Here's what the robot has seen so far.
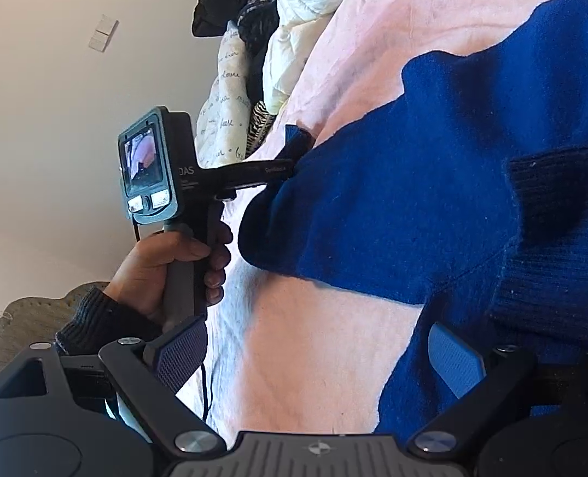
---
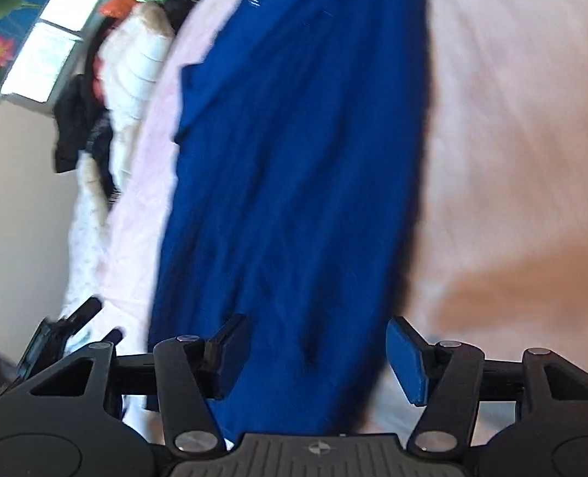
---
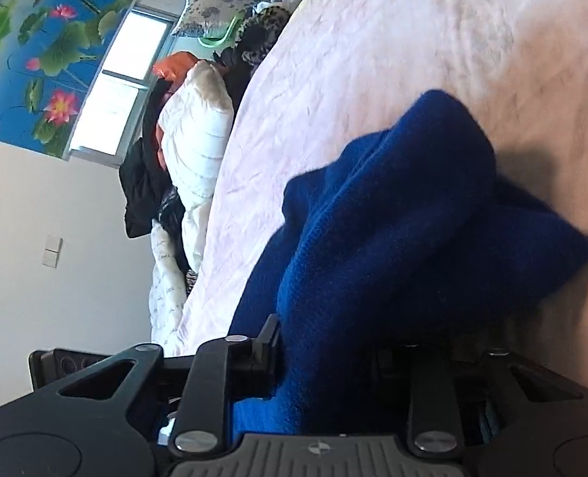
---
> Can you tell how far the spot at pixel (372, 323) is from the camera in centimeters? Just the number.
10.1
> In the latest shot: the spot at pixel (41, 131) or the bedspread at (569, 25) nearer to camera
bedspread at (569, 25)
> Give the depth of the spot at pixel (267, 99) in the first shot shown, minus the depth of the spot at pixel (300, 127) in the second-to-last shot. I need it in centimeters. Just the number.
40.7
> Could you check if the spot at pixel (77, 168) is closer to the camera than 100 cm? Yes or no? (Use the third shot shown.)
No.
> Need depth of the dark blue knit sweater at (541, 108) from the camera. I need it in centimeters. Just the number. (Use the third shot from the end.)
15.3
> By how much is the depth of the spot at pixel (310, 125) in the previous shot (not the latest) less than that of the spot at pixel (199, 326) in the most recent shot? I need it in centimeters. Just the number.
46.6
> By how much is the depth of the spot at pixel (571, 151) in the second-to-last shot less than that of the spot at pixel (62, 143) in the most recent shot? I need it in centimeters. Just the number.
207.1
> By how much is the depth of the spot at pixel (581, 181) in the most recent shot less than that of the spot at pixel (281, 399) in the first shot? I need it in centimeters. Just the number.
16.2
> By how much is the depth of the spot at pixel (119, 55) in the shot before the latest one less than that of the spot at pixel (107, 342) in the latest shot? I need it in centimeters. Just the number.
124.2
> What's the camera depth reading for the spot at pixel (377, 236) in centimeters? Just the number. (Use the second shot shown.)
21.7
